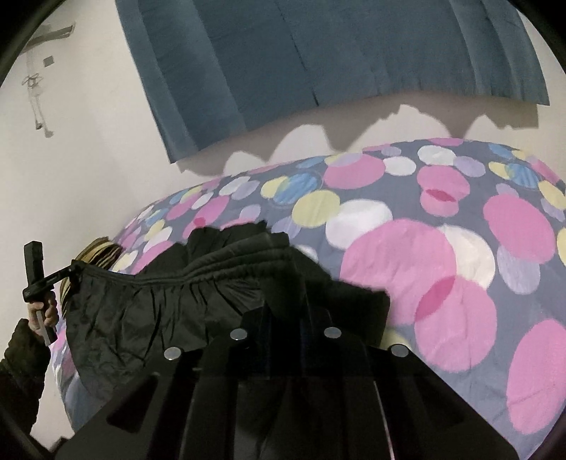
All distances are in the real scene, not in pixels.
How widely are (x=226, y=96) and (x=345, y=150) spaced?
0.390 m

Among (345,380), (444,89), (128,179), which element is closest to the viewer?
(345,380)

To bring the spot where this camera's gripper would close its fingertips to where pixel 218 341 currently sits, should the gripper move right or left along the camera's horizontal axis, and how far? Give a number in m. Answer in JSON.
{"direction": "left", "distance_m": 0.027}

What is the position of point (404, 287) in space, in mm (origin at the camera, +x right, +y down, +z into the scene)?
(139, 60, 226)

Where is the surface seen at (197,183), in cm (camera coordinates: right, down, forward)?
(-39.5, -23.6, 88.9)

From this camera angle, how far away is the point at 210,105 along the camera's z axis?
0.553 metres

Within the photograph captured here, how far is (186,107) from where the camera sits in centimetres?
57.0

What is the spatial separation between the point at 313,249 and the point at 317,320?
0.844 feet

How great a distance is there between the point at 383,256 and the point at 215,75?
0.607m

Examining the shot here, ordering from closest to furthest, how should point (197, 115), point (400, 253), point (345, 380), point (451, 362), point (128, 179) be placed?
1. point (345, 380)
2. point (451, 362)
3. point (400, 253)
4. point (197, 115)
5. point (128, 179)

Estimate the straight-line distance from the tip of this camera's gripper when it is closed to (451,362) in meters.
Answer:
0.181

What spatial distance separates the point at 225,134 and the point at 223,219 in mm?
309

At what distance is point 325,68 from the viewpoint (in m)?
0.381

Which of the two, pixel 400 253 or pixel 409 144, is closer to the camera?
pixel 400 253

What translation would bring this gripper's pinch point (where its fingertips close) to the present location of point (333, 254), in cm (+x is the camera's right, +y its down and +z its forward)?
(6.7, -1.0, 18.7)

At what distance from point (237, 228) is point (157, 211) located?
0.570 meters

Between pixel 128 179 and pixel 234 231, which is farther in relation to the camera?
pixel 128 179

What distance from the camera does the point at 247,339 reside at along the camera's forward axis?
0.075 m

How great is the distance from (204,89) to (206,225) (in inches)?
16.80

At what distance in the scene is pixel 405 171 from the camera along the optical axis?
1.261ft

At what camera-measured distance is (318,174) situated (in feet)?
1.613

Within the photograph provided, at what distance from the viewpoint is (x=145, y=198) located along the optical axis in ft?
3.475

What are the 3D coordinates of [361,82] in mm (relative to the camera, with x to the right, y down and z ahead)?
(175, -363, 396)

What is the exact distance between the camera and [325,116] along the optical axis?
565 millimetres

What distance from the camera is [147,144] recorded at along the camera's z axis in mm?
813

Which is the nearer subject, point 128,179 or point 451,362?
point 451,362

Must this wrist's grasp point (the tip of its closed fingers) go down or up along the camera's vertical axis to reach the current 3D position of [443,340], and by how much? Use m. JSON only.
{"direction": "down", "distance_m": 0.070}
